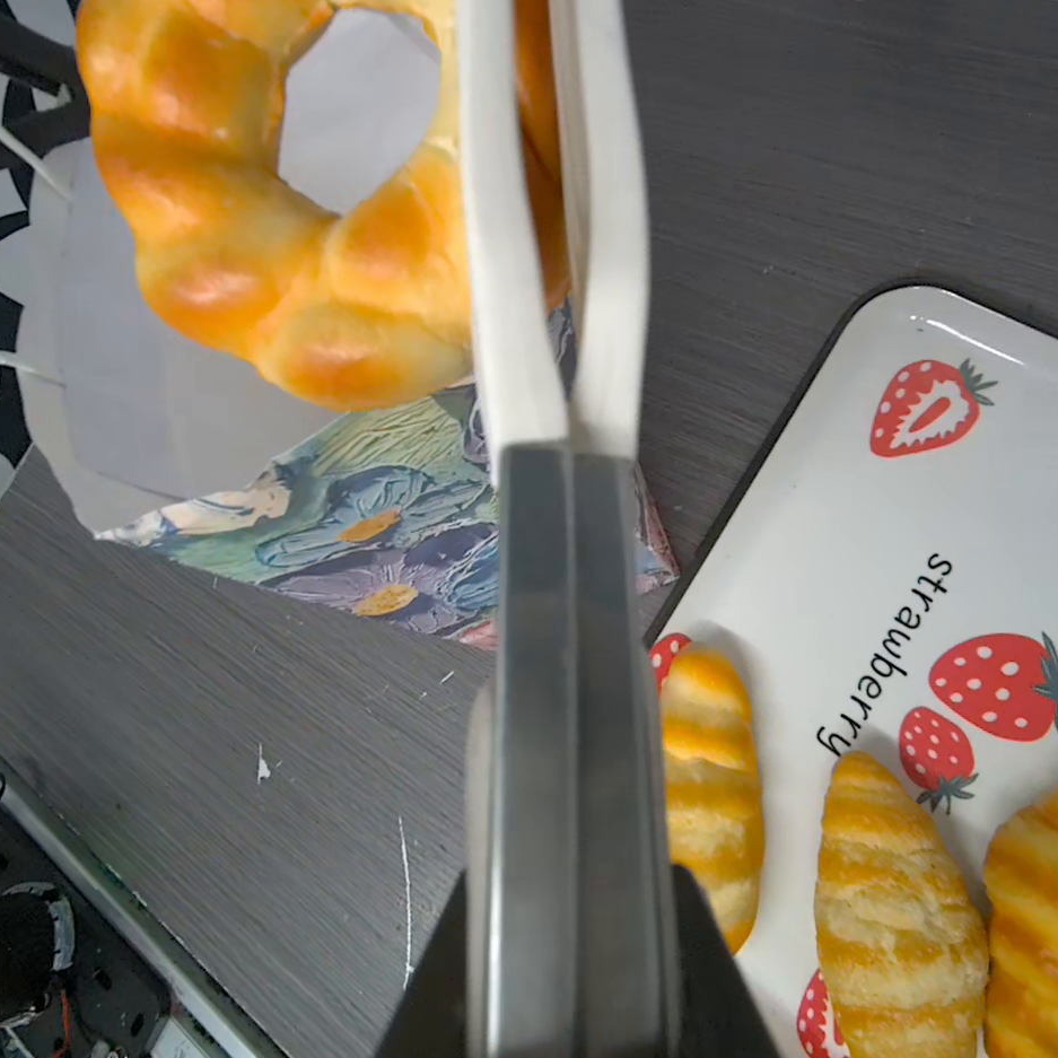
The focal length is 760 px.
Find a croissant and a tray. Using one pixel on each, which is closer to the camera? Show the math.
Croissant: pixel (900, 933), depth ≈ 30.7 cm
Tray: pixel (1021, 514), depth ≈ 37.8 cm
Depths: 30.7 < 37.8
Closer: croissant
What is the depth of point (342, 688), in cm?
46.2
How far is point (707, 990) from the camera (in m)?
0.07
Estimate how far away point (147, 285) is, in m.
0.12
